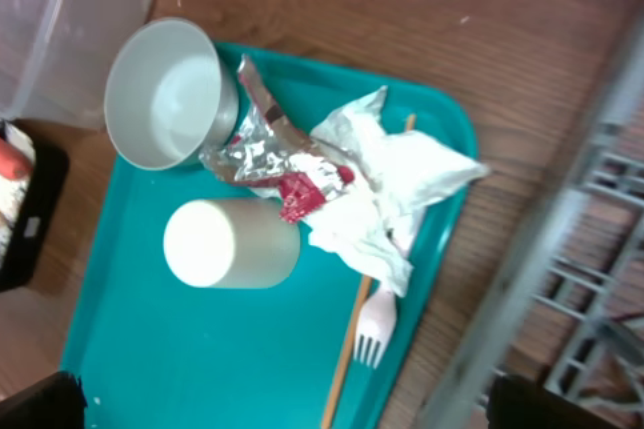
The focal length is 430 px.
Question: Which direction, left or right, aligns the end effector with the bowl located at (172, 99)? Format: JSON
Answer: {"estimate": "left"}

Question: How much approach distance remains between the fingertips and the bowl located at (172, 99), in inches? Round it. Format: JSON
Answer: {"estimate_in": 13}

